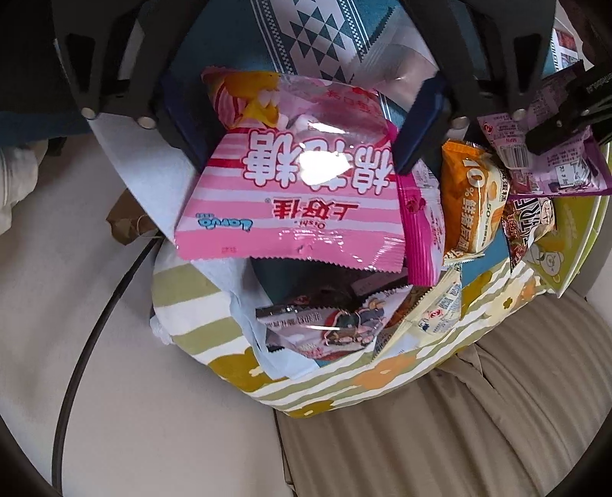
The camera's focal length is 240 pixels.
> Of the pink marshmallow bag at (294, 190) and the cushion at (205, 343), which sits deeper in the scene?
cushion
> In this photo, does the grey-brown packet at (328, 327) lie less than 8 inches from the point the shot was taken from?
Yes.
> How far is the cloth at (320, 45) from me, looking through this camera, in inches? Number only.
4.3
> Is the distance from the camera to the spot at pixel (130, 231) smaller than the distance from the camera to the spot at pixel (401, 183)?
No.
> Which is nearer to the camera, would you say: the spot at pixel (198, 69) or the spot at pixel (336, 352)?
spot at pixel (198, 69)
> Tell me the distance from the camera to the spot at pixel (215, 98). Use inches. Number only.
3.6
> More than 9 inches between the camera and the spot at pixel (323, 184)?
No.
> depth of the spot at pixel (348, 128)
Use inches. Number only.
3.4
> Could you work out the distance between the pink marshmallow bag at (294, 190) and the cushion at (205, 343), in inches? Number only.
19.5
